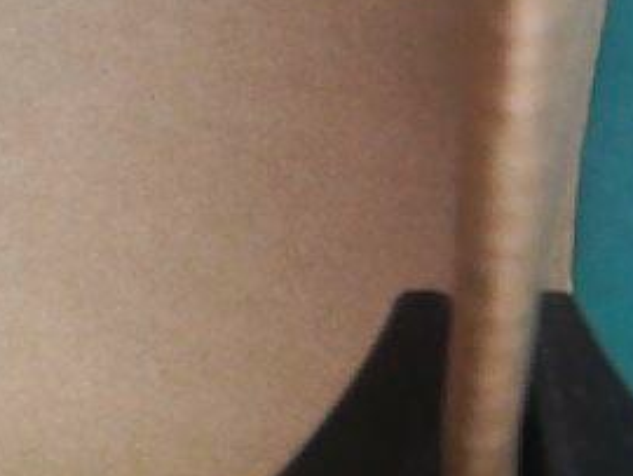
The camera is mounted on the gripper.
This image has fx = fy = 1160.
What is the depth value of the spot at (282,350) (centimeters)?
19.7
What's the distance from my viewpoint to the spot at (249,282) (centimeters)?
19.2
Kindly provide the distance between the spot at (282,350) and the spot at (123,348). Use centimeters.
2.7
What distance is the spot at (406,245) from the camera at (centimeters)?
18.2
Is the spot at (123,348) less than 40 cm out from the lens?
yes
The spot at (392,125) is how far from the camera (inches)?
6.8
